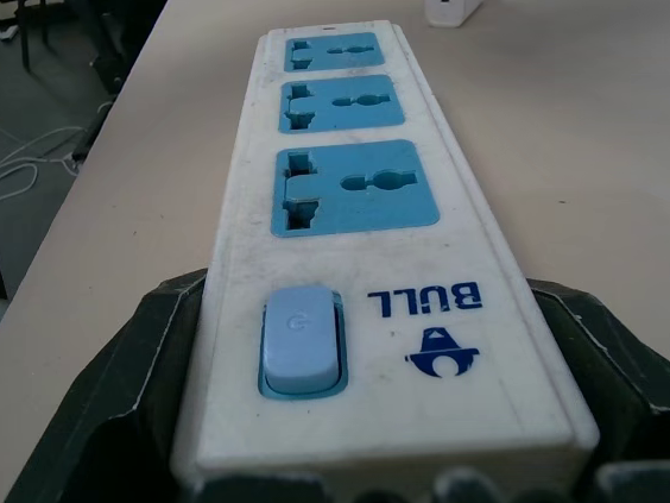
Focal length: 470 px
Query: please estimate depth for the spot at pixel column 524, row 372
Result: ~6.5 centimeters
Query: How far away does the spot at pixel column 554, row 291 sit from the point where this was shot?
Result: ~7.8 centimeters
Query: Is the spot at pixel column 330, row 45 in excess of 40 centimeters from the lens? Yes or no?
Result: no
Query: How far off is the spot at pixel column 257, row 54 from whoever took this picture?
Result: ~15.8 centimeters
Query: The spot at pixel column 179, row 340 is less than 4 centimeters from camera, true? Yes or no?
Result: no
